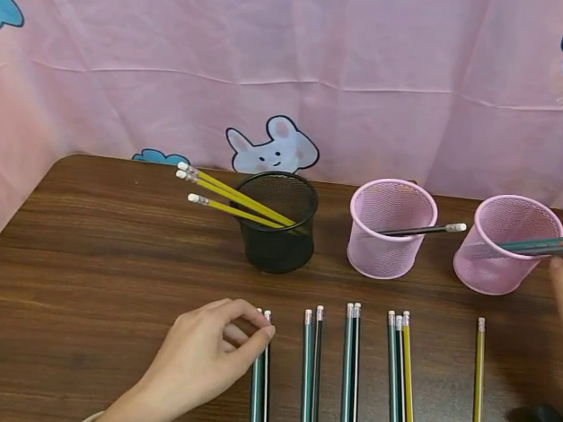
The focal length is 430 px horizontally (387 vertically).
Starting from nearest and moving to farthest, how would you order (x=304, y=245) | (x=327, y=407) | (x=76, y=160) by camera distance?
(x=327, y=407)
(x=304, y=245)
(x=76, y=160)

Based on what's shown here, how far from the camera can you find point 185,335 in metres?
0.336

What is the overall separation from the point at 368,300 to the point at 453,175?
0.215 meters

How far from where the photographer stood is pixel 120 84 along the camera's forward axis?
548 millimetres

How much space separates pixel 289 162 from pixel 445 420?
38.7cm

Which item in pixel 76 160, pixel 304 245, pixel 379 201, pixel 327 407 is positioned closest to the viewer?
pixel 327 407

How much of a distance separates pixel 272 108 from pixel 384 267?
0.793 feet

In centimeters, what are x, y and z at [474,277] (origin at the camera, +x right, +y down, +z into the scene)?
(22.4, 8.5, 47.5)

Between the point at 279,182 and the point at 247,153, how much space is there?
0.443 ft

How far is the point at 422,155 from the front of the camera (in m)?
0.529

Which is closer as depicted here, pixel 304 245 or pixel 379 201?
pixel 379 201

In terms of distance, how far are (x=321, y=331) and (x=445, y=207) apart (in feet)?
0.901

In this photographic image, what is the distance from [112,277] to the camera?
508mm

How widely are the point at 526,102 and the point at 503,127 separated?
0.036 metres

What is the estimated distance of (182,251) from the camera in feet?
1.751

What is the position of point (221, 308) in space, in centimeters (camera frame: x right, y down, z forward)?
(-4.9, 9.0, 36.3)

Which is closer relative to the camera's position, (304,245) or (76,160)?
(304,245)

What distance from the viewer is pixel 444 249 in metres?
0.510

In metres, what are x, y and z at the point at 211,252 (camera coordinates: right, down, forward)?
(-0.083, 0.056, 0.531)

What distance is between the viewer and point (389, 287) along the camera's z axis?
0.482 m

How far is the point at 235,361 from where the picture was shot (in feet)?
1.096

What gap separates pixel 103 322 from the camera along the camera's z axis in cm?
47.1
